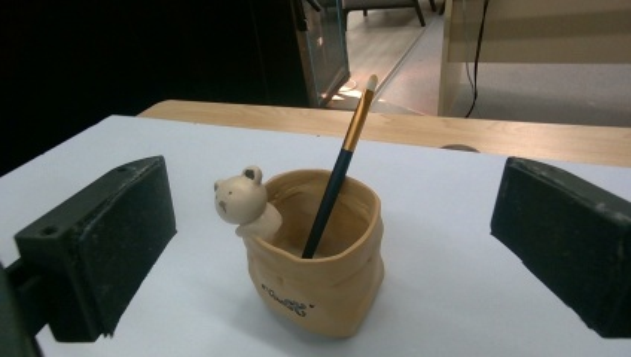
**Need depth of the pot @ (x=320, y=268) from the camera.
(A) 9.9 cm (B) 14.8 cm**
(B)

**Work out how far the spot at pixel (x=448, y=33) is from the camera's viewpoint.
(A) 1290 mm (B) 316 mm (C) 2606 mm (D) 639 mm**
(A)

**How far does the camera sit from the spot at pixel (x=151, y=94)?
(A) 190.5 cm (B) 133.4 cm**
(B)

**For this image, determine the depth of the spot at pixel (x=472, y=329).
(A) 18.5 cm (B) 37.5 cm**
(A)

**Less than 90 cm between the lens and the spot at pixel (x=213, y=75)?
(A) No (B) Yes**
(A)

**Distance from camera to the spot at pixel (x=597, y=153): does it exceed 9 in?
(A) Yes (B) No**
(A)

